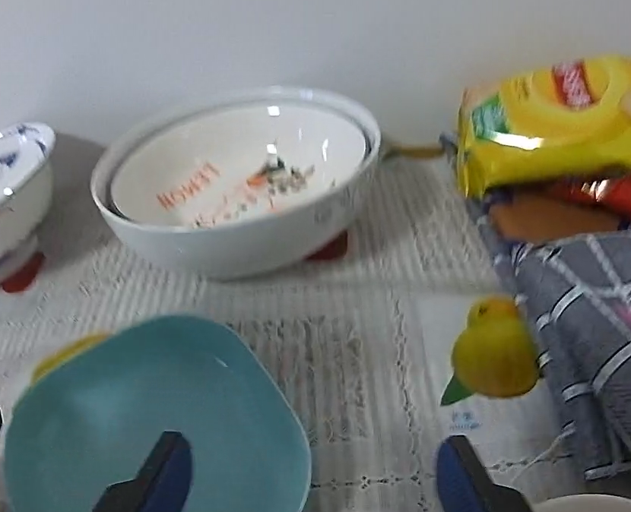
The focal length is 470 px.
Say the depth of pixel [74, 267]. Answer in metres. Around 0.325 m.
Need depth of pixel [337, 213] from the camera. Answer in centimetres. Somewhere near 26.0 cm.
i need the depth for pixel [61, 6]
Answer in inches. Pixel [61, 6] sits about 12.3 in away.
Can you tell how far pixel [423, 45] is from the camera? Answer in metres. It's roughly 0.362 m from the lens.
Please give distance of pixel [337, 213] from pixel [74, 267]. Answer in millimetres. Estimated: 208 mm.
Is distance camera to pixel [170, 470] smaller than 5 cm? nope
